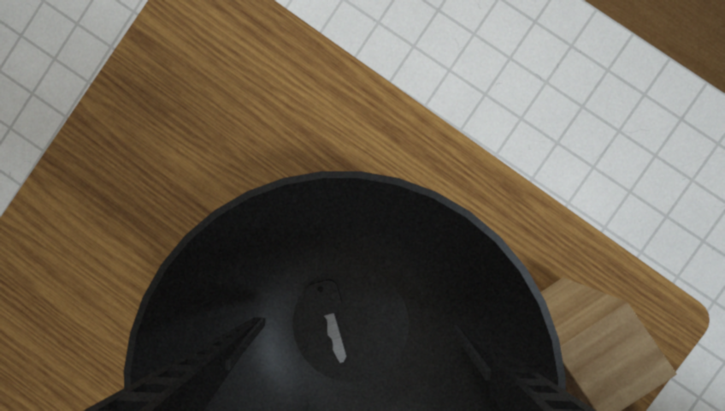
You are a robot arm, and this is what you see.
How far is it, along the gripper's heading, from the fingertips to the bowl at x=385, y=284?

2.9 cm ahead.

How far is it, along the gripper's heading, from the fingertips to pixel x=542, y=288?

3.1 cm ahead.

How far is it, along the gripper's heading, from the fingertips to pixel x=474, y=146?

3.2 cm ahead.

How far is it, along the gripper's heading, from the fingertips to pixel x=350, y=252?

2.7 cm ahead.

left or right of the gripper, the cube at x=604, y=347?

Should be right.

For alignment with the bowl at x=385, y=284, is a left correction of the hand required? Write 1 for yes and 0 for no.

0

